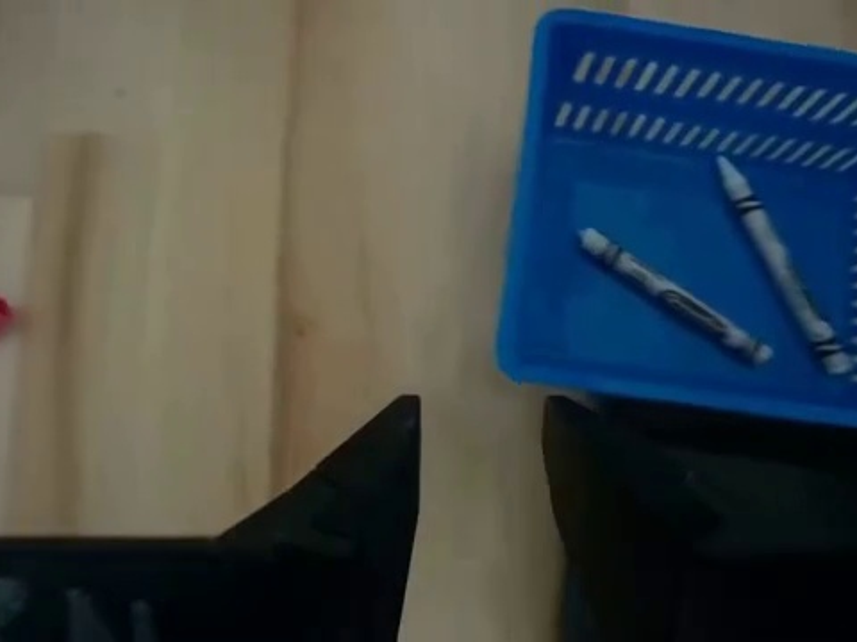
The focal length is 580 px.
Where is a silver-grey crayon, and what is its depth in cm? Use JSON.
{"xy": [679, 302], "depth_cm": 21.3}
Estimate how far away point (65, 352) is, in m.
0.208
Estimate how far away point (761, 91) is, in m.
0.189
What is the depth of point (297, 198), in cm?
22.0
